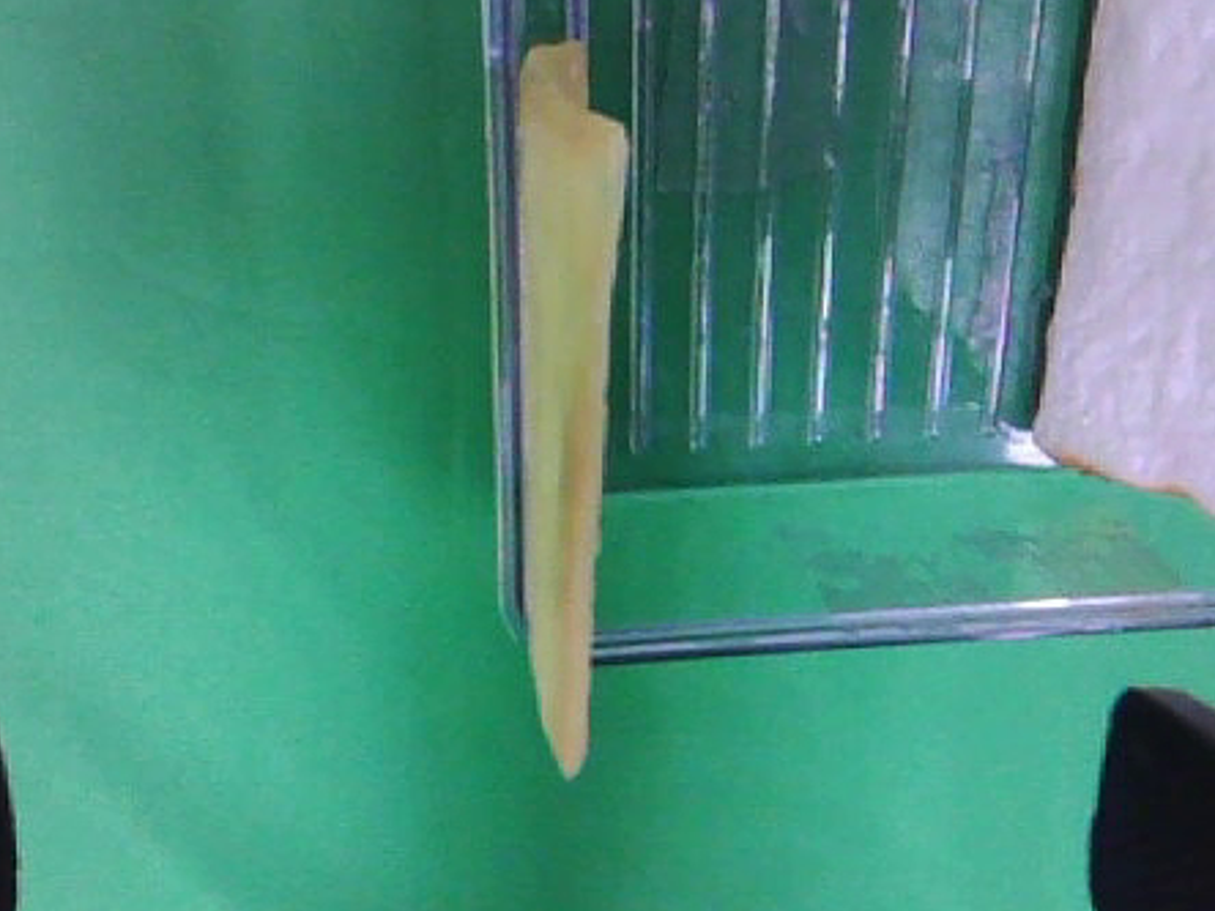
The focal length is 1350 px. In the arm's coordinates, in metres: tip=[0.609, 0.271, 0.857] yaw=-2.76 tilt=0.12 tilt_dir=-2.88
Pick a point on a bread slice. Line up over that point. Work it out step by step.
Bread slice: at (573, 149)
Spot straight below the gripper: (458, 353)
Gap right in the picture ≈ 0.007 m
Gap up in the picture ≈ 0.049 m
Picture right, in the arm's axes = (cos(yaw), sin(yaw)) = (cos(-2.76), sin(-2.76)) = (-0.928, -0.372)
Picture up, in the arm's axes = (-sin(yaw), cos(yaw)) = (0.372, -0.928)
Move = gap right · picture right + gap up · picture up = 0.007 · (-0.928, -0.372) + 0.049 · (0.372, -0.928) = (0.012, -0.048) m
Target = tip + move = (0.609, 0.271) + (0.012, -0.048) = (0.621, 0.223) m
Distance to move = √(0.012² + (-0.048)²) = 0.049 m
Already lined up (within 0.02 m)? 0.049 ≥ 0.02, so no
